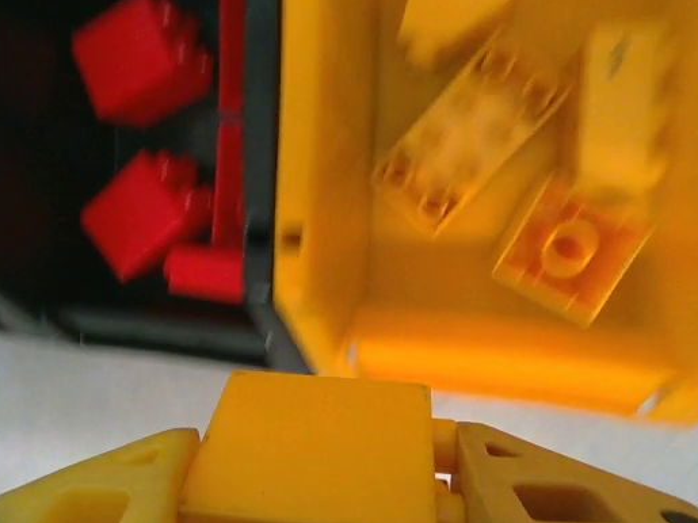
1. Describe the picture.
A close view from above a gripper shows a yellow bin with yellow-orange toy bricks beside a black bin with red ones, on a pale surface.
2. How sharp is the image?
Blurry, especially in the background.
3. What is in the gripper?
A yellow block-shaped object appears to be between the gripper's fingers.
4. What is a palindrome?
A palindrome is a word or phrase that reads the same forwards and backwards.
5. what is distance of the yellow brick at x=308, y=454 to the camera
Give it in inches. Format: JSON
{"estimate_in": 3.1}
